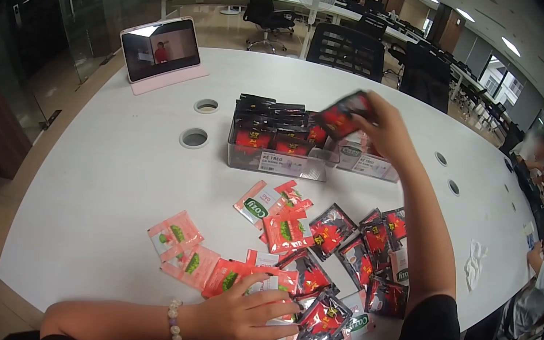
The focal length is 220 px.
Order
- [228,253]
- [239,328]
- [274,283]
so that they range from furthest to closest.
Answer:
[228,253], [274,283], [239,328]

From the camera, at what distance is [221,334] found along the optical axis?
7.65 inches

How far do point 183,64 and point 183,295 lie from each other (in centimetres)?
66.8

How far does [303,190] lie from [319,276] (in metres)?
0.165

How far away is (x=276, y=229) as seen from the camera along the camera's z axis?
0.356m

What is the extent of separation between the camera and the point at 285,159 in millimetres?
407

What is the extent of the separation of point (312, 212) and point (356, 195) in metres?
0.118

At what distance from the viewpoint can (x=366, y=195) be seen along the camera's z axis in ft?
1.474

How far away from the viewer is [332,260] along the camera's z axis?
13.66 inches

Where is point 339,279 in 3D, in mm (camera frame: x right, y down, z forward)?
(117, 177, 326)

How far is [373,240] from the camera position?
14.61 inches

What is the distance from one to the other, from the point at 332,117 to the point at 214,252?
0.933 ft

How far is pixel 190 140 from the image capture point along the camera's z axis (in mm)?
461

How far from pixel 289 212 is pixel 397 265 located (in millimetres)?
239

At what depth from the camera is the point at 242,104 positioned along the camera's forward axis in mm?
414

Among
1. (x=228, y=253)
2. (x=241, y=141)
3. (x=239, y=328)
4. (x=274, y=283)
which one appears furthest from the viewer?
(x=241, y=141)

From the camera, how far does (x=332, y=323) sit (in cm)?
26.7

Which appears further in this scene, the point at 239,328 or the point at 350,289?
the point at 350,289

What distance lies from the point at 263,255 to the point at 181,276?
0.427 ft

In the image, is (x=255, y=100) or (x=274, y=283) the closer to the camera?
(x=274, y=283)

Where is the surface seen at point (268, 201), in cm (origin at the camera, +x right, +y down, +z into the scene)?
(-0.6, 5.5, 38.9)

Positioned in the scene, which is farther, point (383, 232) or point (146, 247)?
point (383, 232)

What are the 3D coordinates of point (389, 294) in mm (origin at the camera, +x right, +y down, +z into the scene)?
(219, 211, 314)
